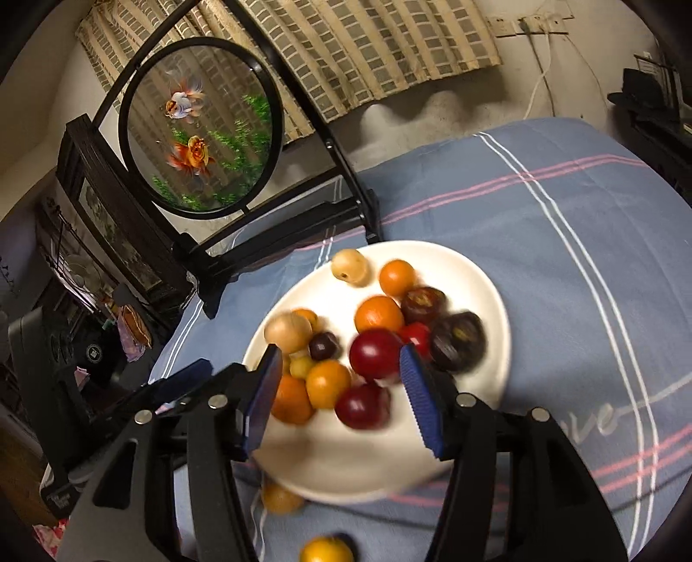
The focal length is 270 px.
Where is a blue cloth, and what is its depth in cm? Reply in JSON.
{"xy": [498, 192], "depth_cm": 27.2}
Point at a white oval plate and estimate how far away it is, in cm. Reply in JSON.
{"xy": [325, 461], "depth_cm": 17.7}
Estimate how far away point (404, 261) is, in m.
0.25
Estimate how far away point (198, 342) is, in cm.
42.1
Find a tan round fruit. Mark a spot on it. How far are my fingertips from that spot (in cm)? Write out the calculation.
Where the fingertips would meet: pixel (344, 355), depth ≈ 12.9 cm
Tan round fruit: pixel (349, 266), depth ≈ 28.0 cm
Forward = object depth - fingertip depth = 28.0 - 12.9 = 15.1 cm
Right of the fingertips ≈ 0.6 cm
Down from the fingertips ≈ -5.3 cm
Distance = sqrt(forward^2 + right^2 + down^2) = sqrt(15.1^2 + 0.6^2 + (-5.3)^2) = 16.0 cm
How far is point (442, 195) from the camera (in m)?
0.33
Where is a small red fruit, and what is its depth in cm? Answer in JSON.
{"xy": [361, 407], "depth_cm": 16.6}
